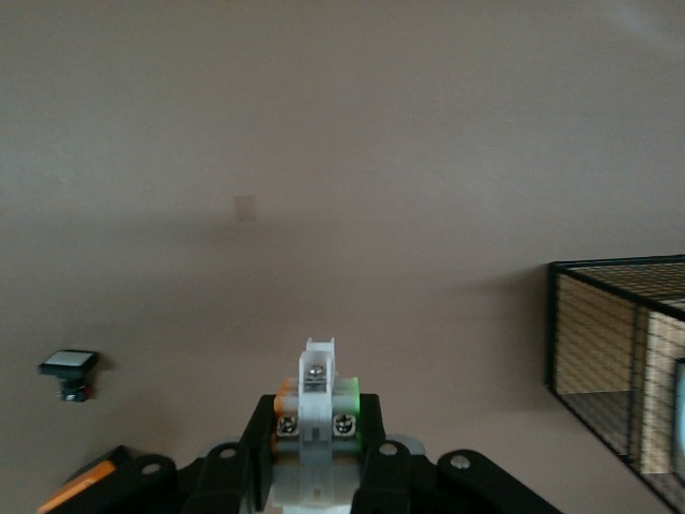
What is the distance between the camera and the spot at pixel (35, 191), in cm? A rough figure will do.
approx. 47 cm
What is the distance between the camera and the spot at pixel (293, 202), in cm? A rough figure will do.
approx. 47 cm
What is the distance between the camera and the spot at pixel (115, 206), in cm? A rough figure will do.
approx. 48 cm
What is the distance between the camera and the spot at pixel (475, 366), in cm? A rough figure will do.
approx. 50 cm
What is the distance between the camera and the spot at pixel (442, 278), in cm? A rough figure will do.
approx. 49 cm
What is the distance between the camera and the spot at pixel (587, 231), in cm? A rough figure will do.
approx. 48 cm
